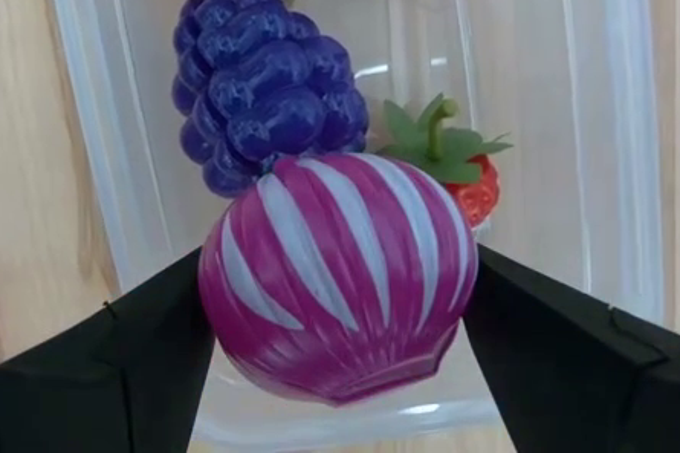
> A person stands opposite the camera, facing it. Is 'reach left from the strawberry located at (x=448, y=152)' the right advice for getting the magenta striped fruit located at (x=340, y=260)?
no
> Suppose the magenta striped fruit located at (x=340, y=260) gets carried past the strawberry located at (x=448, y=152) to its far side. Would it go left or right across the image?
right
